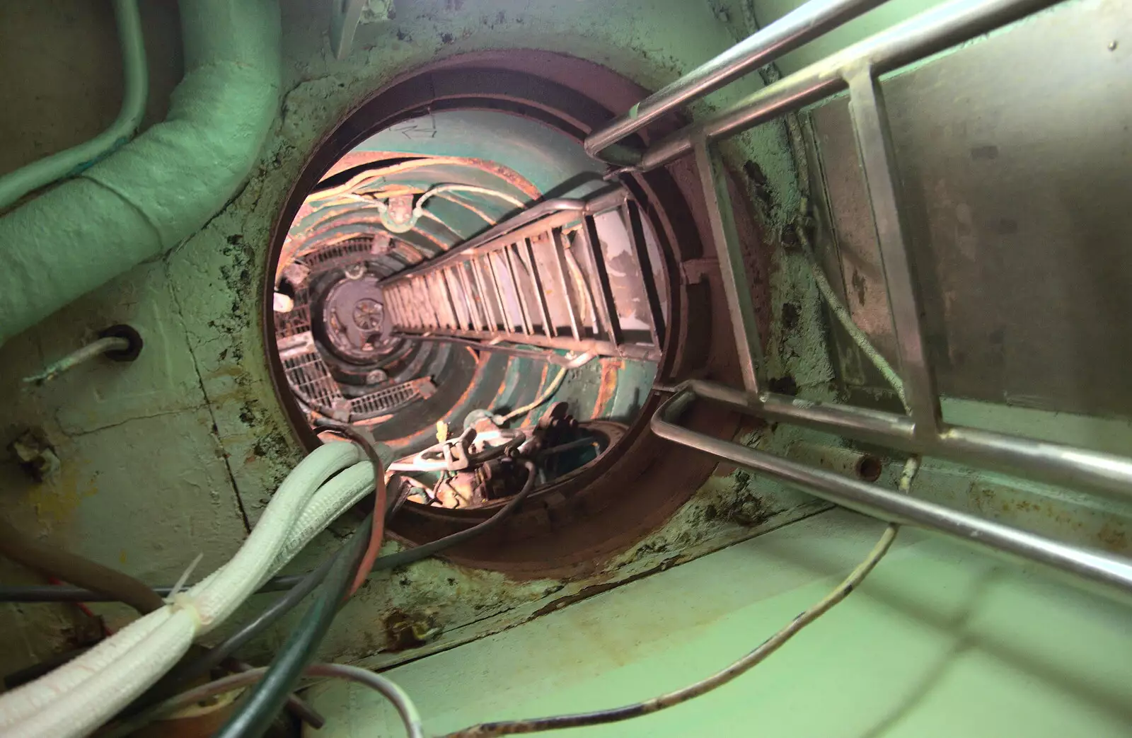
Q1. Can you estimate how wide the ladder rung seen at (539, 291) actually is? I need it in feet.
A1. Around 0.1 ft across.

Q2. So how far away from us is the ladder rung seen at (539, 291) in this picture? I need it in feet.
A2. It's about 7.3 ft away.

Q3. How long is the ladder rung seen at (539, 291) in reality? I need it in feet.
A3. 1.0 ft, roughly.

